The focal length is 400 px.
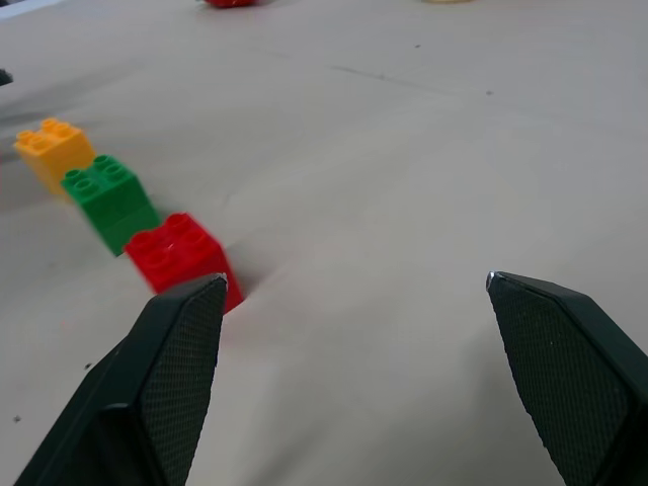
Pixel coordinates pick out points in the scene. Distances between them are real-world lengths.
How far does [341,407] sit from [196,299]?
72 mm

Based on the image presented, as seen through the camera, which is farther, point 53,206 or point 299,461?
point 53,206

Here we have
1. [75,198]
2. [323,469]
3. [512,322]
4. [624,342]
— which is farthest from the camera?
[75,198]

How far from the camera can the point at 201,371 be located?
0.271 ft

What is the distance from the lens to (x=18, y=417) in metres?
0.151

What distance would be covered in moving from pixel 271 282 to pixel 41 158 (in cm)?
16.8

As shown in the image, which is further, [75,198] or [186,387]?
[75,198]

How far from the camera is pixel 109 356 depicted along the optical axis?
0.209 feet

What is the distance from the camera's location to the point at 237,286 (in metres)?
0.172

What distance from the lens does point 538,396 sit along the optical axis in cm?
7.9

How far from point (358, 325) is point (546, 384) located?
84 millimetres

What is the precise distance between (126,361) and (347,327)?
0.339 feet

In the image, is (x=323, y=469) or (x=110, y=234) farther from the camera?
(x=110, y=234)

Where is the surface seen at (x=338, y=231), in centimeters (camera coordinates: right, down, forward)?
(0.9, -0.6, 19.8)

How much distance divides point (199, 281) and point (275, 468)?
0.065m

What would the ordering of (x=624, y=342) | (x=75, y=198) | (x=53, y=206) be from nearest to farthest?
1. (x=624, y=342)
2. (x=75, y=198)
3. (x=53, y=206)

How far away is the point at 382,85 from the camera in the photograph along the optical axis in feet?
1.022

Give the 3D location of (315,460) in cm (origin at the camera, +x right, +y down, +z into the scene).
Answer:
(-0.2, 6.5, 11.9)

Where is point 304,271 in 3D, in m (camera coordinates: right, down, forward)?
(-0.007, 0.013, 0.183)

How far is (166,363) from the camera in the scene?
6.5cm

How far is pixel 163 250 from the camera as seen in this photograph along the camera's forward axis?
15.7 cm

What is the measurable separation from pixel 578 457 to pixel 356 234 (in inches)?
5.35

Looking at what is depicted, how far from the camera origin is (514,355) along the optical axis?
0.089 m
